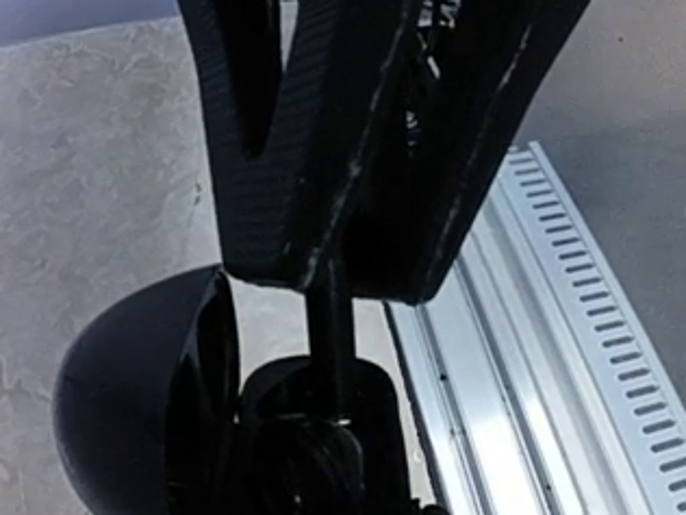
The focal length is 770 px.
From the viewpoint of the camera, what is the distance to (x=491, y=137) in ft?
0.32

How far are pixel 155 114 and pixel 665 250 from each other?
14.47 inches

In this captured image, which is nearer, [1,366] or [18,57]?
[1,366]

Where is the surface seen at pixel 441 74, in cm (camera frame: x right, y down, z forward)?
(1.3, -2.4, 9.9)

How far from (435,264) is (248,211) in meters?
0.03

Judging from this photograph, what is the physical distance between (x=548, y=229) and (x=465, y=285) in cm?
6.9

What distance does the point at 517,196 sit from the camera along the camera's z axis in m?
0.47

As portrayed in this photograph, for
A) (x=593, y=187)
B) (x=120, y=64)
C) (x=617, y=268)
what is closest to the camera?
(x=617, y=268)

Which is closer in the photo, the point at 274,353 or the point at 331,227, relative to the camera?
the point at 331,227

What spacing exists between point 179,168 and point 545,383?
0.913ft

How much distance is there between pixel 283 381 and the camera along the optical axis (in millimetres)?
101

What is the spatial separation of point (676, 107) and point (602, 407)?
0.891 feet

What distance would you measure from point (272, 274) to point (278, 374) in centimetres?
1.7

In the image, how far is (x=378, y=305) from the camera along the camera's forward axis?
1.360ft

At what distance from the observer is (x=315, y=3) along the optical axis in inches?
3.28

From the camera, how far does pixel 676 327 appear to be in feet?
1.27

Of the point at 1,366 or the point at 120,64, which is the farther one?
the point at 120,64

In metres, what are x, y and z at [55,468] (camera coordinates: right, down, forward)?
(-0.138, 0.106, 0.350)

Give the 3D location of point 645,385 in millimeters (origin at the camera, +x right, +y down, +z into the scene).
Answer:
(152, 67, 365)

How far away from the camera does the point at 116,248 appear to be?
17.90 inches

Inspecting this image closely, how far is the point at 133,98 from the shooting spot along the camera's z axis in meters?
0.57

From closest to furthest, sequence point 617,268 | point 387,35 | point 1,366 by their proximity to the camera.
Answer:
point 387,35, point 1,366, point 617,268

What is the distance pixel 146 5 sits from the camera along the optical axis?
0.72 metres
